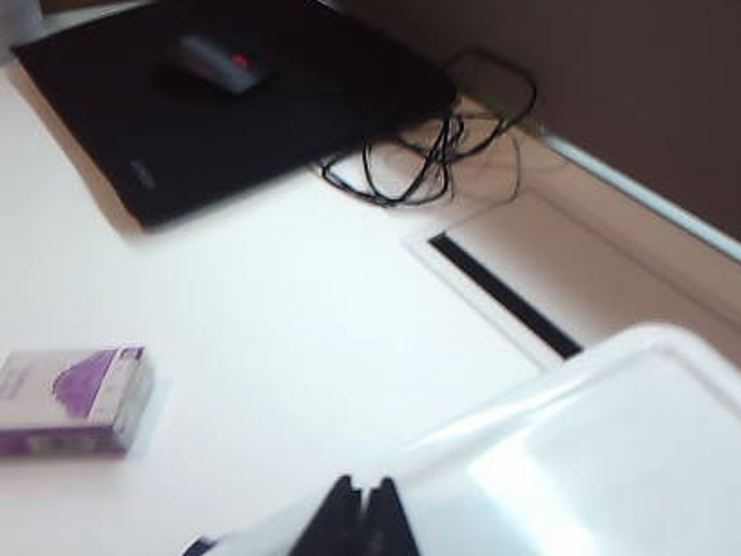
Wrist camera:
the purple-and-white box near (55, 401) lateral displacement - left 20 cm
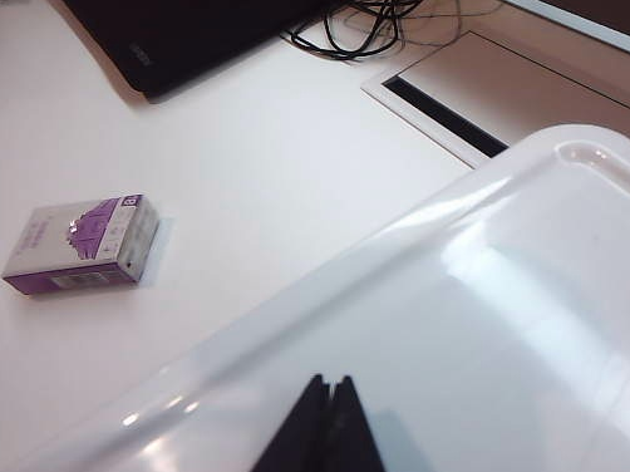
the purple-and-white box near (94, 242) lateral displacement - left 17 cm
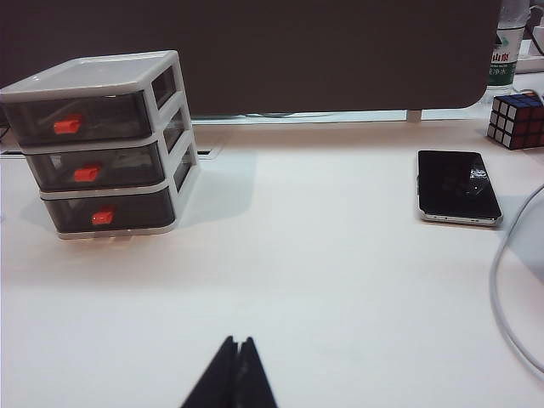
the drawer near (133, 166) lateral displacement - left 14 cm
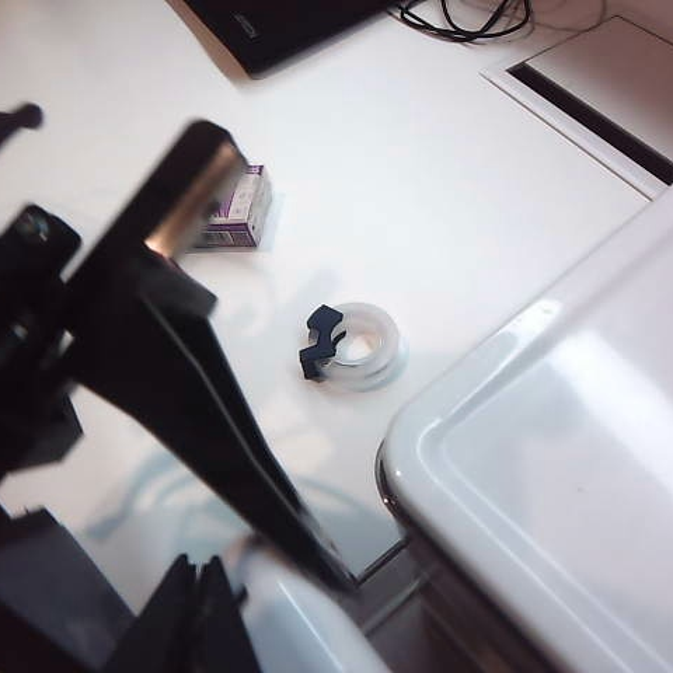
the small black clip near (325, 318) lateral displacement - right 4 cm
